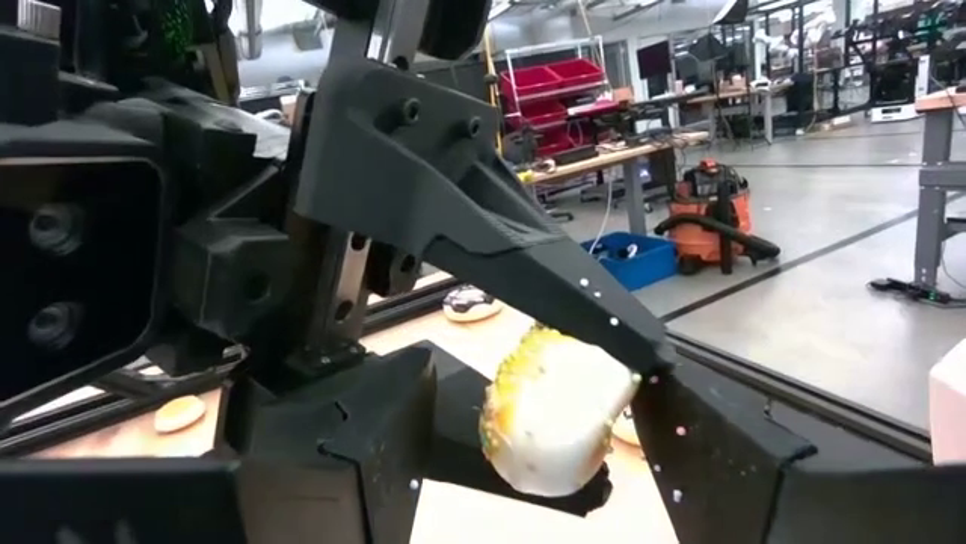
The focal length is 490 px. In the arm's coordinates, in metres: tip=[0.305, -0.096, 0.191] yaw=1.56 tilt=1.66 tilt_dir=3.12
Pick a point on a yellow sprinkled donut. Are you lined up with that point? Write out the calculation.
Yellow sprinkled donut: at (551, 411)
Going straight down, the gripper lands at: (532, 358)
Offset right in the picture: about 0.001 m
Offset up in the picture: about -0.022 m
Picture right, in the arm's axes = (cos(yaw), sin(yaw)) = (cos(1.56), sin(1.56)) = (0.011, 1.000)
Picture up, in the arm's axes = (-sin(yaw), cos(yaw)) = (-1.000, 0.011)
Move = offset right * picture right + offset up * picture up = 0.001 * (0.011, 1.000) + (-0.022) * (-1.000, 0.011) = (0.022, 0.001) m
New position = tip + move = (0.305, -0.096) + (0.022, 0.001) = (0.327, -0.095) m
Length of the move = sqrt(0.022^2 + 0.001^2) = 0.022 m
Lined up (within 0.02 m)? 0.022 >= 0.02, so no
